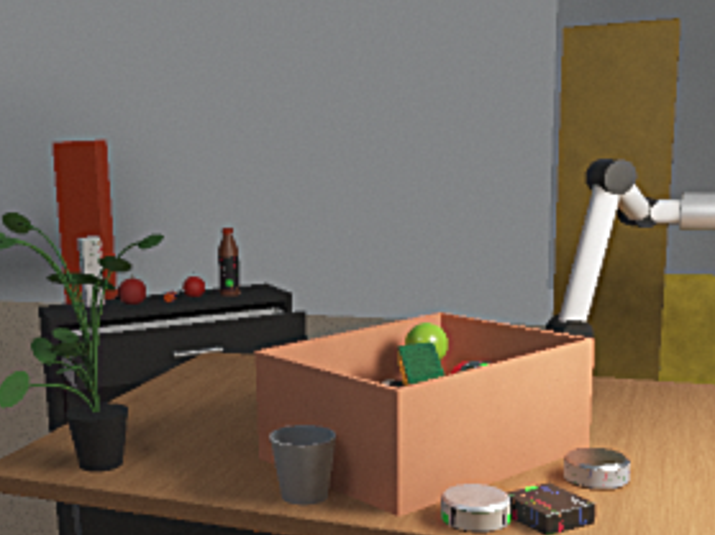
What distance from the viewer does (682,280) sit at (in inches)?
112.10

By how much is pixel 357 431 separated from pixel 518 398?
0.807ft

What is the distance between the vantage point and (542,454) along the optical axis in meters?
1.461

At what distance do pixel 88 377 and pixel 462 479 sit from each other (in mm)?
559

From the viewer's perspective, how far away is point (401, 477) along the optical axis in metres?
1.265

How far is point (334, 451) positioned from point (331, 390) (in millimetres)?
88

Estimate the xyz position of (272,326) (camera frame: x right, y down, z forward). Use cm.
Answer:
(-21.3, 15.2, 247.7)

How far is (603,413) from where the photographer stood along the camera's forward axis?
171.5cm

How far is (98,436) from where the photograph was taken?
140.9 centimetres

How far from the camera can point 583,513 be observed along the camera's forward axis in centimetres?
124.1

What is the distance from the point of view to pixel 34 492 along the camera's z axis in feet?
4.577

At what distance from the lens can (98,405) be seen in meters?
1.476

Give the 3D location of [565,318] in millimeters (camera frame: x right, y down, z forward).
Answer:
(336, 89, 1678)
